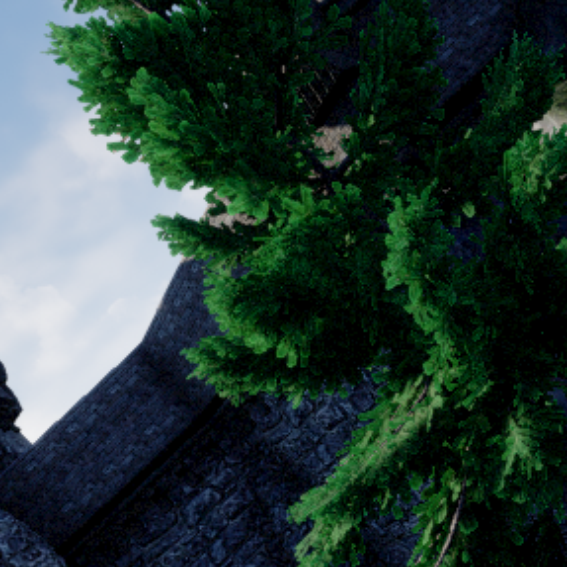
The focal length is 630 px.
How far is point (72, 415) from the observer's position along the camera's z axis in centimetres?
1852

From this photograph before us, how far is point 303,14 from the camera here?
550 cm

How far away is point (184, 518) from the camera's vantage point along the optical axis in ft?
59.5

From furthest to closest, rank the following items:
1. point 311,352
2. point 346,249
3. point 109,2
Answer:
1. point 109,2
2. point 311,352
3. point 346,249

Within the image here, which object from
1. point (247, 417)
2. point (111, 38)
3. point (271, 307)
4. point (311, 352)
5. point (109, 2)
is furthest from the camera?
point (247, 417)

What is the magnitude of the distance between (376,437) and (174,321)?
12.4m

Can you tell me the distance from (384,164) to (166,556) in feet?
50.1

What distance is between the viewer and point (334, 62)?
979 cm

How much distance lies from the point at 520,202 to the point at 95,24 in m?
3.62

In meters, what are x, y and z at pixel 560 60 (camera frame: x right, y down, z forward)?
(4.22, -3.39, 9.08)

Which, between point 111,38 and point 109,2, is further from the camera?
point 109,2

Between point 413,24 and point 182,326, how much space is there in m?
12.4

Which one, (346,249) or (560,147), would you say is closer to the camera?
(560,147)

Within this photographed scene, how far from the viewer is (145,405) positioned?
1813cm

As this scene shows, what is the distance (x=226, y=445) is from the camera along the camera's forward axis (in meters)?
18.1

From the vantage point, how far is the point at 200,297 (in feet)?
50.8

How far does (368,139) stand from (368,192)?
970mm

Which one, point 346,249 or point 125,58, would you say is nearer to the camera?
point 346,249

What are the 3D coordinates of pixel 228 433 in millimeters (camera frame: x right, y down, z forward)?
(-1371, 4220, 18089)

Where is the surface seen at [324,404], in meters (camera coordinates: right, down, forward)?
(1.09, 2.88, 14.97)

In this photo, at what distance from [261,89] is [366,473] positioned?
3.55m

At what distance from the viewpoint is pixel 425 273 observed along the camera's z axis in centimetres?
335

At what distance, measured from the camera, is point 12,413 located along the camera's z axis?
26067 mm
